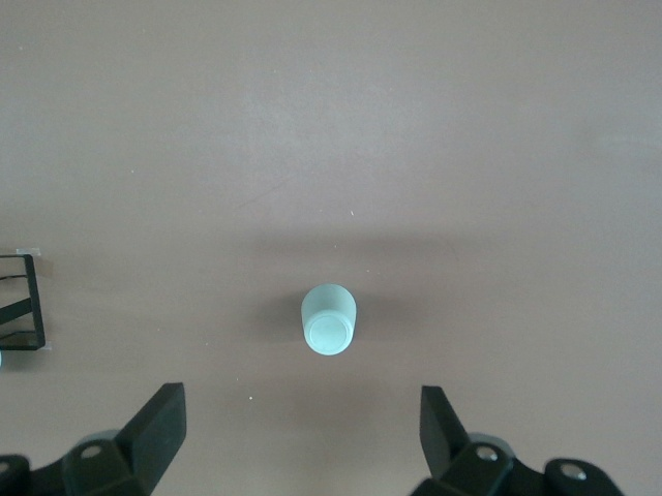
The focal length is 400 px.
Question: Fingertips: closer than 0.2 m to the light blue cup?
Answer: no

